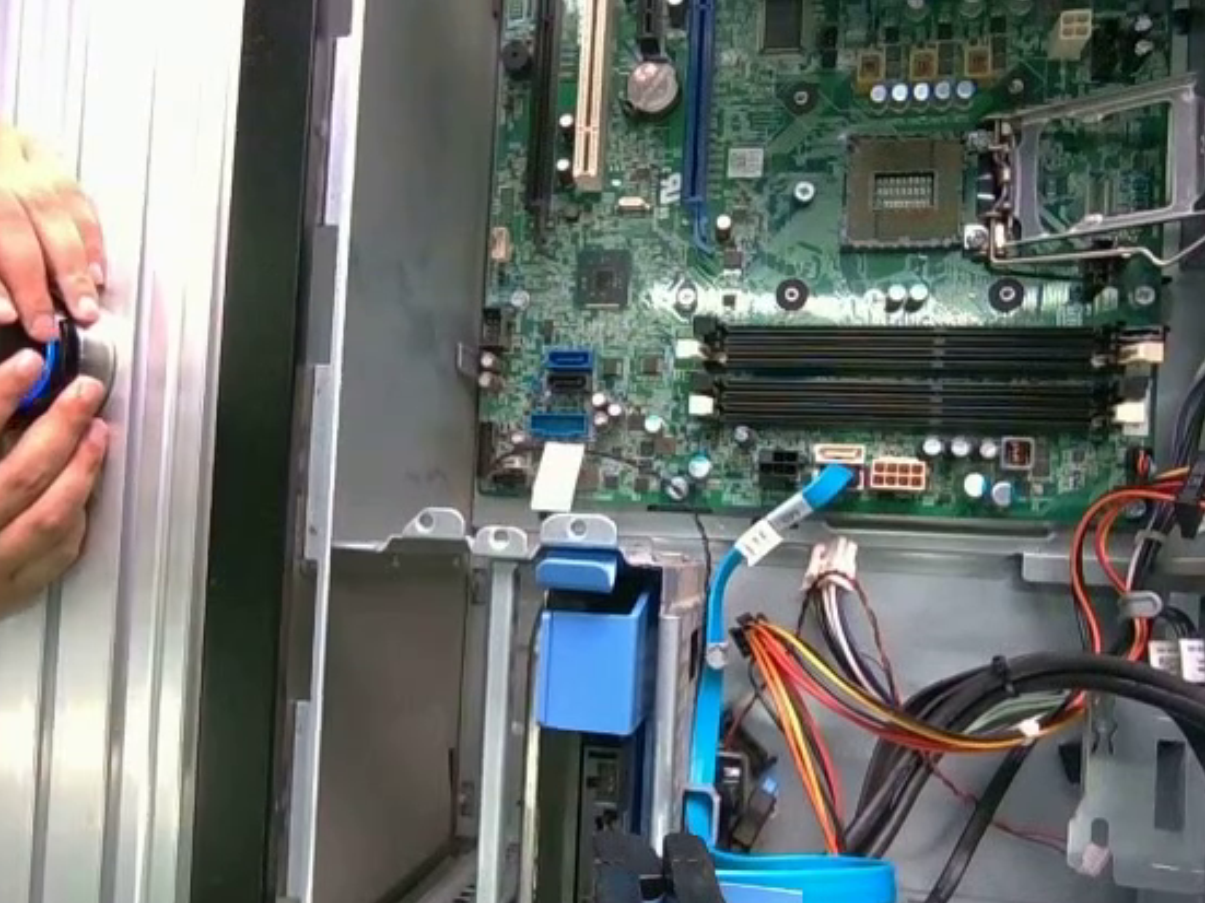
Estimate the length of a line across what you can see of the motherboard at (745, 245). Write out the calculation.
Actual size ≈ 24.0 cm
Endpoints: (491, 236), (1162, 262)
Size in the image = √((1162 − 491)² + (262 − 236)²) = 672 px
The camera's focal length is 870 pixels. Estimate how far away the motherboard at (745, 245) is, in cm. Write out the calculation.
Depth = focal length × actual size / size in the image = 870 × 24.0 / 672 = 31.1 cm
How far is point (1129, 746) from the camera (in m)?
0.25
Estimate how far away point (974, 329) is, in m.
0.30
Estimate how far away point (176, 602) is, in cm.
39.3
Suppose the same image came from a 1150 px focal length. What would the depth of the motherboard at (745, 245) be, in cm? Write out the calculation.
Depth = focal length × actual size / size in the image = 1150 × 24.0 / 672 = 41.1 cm
